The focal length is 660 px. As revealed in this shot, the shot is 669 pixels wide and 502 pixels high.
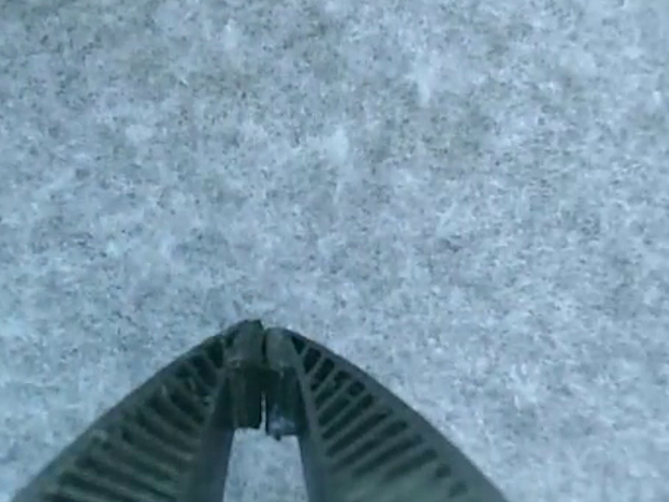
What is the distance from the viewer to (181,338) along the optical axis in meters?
0.147

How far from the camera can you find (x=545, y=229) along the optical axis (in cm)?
14.2

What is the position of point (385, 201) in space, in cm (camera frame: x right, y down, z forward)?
(1.1, -1.1, 14.6)

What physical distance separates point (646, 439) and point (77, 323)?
123 millimetres

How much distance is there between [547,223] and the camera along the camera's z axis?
0.142 m

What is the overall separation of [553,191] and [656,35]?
0.042 metres

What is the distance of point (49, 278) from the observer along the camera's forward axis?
5.96 inches

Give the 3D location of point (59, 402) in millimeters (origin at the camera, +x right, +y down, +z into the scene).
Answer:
(-60, 33, 148)

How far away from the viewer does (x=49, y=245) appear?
0.152m

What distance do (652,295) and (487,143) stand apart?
47 mm

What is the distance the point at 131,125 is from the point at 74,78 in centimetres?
1.8

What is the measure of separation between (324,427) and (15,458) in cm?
8.5

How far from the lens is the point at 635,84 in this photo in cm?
14.3

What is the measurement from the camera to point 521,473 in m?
0.137

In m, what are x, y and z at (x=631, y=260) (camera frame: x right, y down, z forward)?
(0.063, 0.002, 0.139)

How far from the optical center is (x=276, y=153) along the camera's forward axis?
149mm

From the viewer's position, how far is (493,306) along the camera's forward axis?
141 millimetres

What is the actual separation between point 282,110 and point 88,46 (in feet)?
0.162
